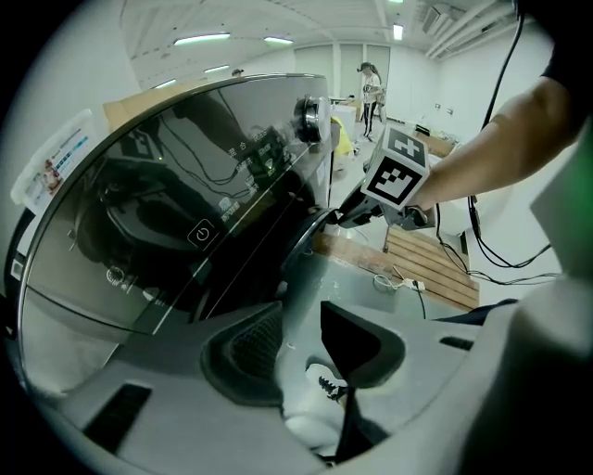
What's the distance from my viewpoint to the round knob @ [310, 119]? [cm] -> Depth: 13.8 cm.
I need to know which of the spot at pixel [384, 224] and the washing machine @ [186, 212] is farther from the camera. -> I'd go with the spot at pixel [384, 224].
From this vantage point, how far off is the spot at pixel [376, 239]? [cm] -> About 120.3 cm from the camera.
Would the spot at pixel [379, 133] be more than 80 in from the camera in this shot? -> Yes
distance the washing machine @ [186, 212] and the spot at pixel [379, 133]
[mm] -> Around 4076 mm.
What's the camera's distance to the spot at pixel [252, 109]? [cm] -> It's about 7.9 cm away.
